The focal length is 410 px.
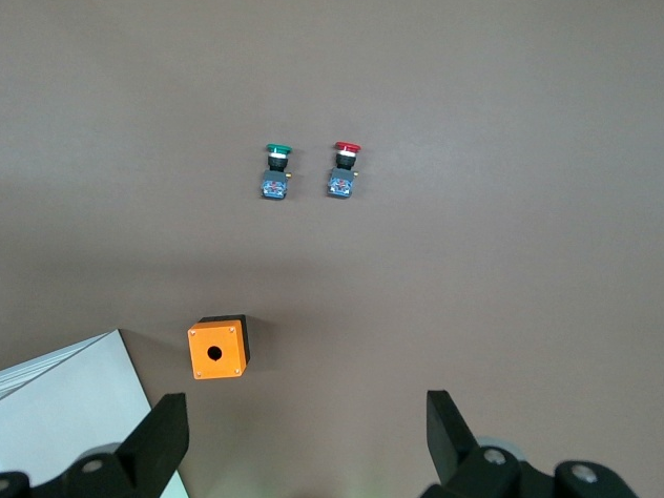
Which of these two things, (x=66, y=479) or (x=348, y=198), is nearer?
(x=66, y=479)

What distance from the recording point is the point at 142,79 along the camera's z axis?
0.613 metres

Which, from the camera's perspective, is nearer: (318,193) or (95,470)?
(95,470)

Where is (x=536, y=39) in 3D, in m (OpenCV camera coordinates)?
(0.301, -0.309, 0.592)

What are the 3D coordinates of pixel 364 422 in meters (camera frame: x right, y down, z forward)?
(0.054, 0.291, 0.676)

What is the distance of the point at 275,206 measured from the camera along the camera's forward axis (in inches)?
24.94

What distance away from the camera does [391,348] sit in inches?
25.93

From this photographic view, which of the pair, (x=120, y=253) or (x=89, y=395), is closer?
(x=89, y=395)

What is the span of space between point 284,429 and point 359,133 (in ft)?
1.633

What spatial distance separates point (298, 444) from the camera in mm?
685

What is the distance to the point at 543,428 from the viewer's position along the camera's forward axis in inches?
26.39

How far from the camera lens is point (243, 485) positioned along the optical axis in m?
0.697

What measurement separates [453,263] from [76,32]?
67.1 centimetres

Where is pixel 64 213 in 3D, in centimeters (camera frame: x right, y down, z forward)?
(-42.4, -5.6, 64.1)

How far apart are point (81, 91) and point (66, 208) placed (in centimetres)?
18.1

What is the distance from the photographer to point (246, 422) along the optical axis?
681 mm

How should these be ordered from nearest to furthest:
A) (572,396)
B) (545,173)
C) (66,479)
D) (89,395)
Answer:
(66,479), (89,395), (545,173), (572,396)

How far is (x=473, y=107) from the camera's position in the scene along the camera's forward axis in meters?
0.608

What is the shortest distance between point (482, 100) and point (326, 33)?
254mm

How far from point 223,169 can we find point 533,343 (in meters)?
0.565

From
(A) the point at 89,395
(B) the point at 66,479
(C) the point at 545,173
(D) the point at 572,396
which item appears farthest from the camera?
(D) the point at 572,396

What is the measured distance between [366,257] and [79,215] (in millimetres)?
459

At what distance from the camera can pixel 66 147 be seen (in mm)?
628
